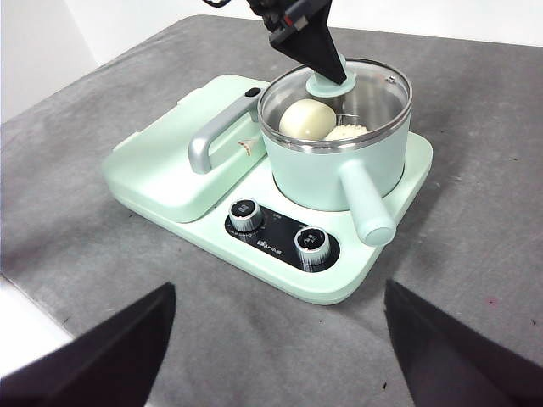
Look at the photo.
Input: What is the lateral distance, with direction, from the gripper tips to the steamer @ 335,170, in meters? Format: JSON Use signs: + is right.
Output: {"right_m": 0.054}
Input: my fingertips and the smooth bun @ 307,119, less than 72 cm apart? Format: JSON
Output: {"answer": true}
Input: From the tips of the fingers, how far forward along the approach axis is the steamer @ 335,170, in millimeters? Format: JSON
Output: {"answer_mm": 243}
